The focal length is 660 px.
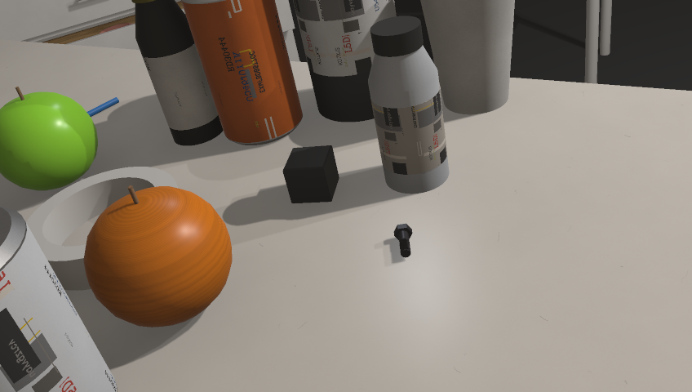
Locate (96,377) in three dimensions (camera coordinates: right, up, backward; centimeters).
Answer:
(-11.6, -8.5, -30.8)

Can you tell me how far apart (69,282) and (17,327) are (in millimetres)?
150

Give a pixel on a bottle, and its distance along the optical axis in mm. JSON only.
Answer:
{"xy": [407, 107], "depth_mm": 395}

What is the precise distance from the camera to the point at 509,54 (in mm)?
485

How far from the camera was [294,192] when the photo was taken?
44.0 centimetres

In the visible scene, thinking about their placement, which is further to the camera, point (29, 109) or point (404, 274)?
point (29, 109)

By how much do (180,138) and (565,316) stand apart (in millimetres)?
344

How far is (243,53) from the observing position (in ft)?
1.57

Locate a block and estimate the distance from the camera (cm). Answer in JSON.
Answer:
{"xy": [311, 174], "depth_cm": 42.9}

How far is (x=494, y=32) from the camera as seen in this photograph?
461mm

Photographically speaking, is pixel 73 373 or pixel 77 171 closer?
pixel 73 373

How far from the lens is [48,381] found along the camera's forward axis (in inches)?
11.01

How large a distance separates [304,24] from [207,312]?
235 millimetres

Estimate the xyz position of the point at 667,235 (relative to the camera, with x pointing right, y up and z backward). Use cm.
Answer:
(17.2, -2.1, -35.6)

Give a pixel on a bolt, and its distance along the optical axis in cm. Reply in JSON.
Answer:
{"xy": [403, 238], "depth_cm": 38.2}

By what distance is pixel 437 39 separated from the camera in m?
0.47

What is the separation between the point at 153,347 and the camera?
35.7 centimetres

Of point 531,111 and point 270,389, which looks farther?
point 531,111

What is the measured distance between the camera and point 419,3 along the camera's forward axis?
2.60 metres

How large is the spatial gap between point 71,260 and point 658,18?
6.982ft
